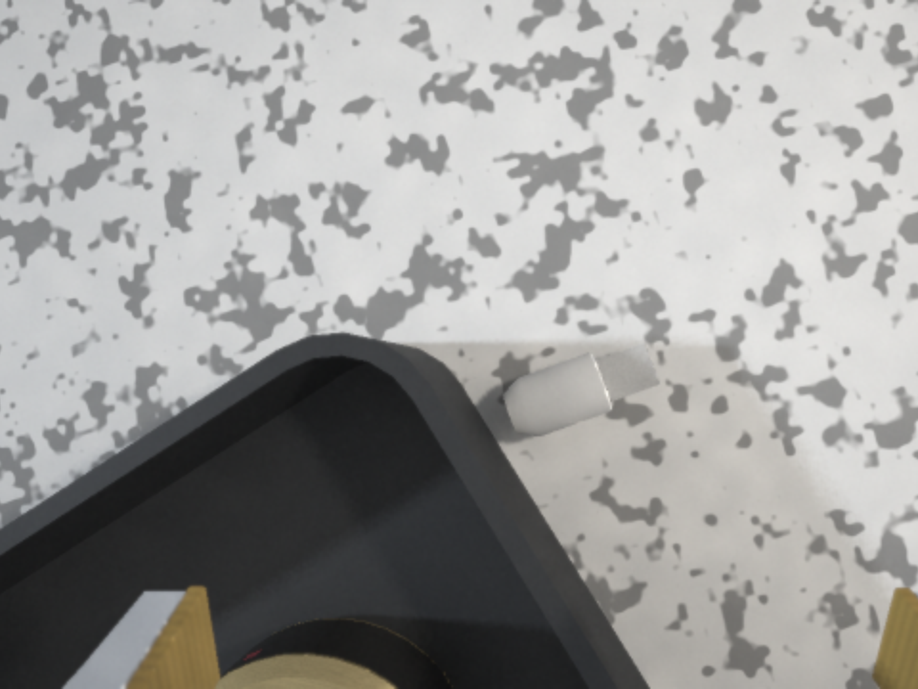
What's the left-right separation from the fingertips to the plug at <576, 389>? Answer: right 1.5 cm
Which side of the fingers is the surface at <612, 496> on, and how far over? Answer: right 2.8 cm
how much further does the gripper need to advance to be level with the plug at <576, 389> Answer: about 9.2 cm
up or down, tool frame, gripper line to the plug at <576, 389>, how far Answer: up 0.1 cm
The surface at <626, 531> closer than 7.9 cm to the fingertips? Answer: no
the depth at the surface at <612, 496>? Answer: about 20.3 cm
